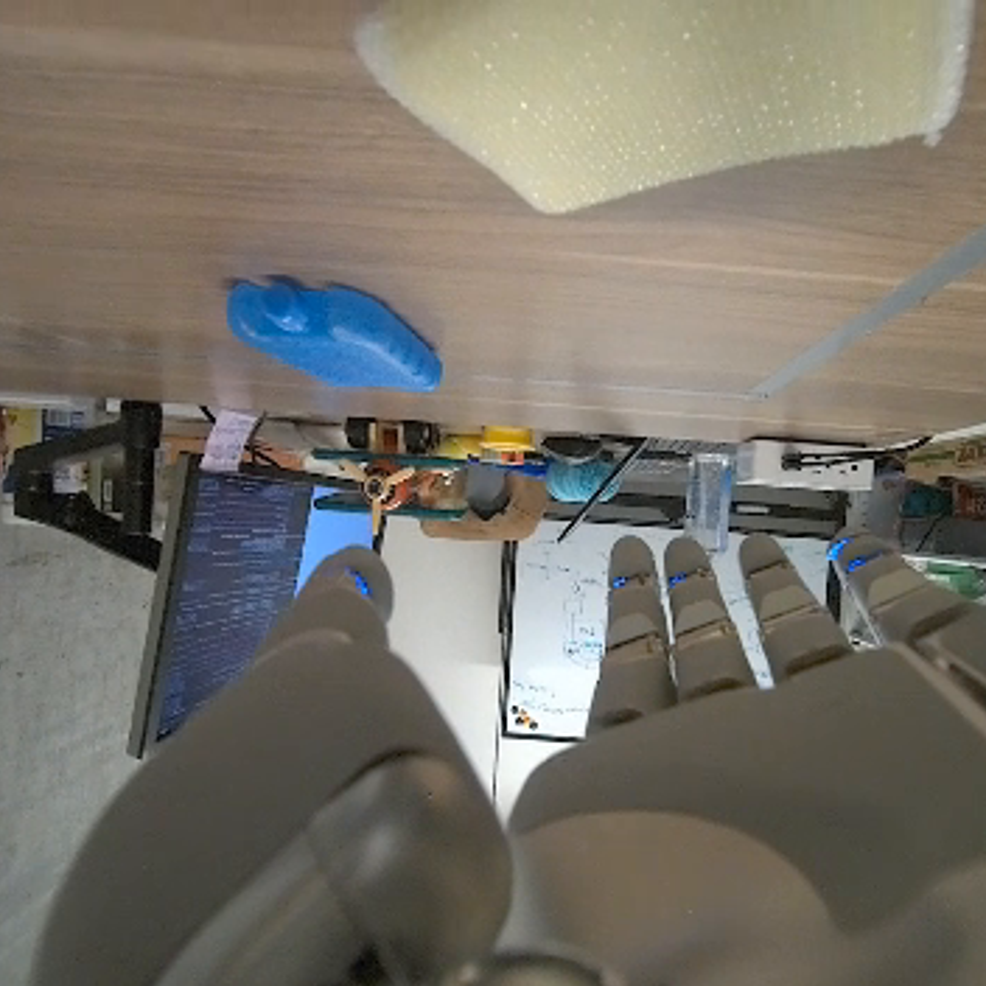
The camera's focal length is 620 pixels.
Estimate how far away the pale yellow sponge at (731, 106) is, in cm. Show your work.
Real size: about 11.6 cm
Edge pixels: (407, 106), (953, 106)
Apparent size = 953 - 407 = 546 px
Depth = focal length * real size / apparent size = 620 * 11.6 / 546 = 13.2 cm
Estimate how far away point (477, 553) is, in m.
2.56
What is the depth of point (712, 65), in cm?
12.4
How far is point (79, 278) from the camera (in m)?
0.33
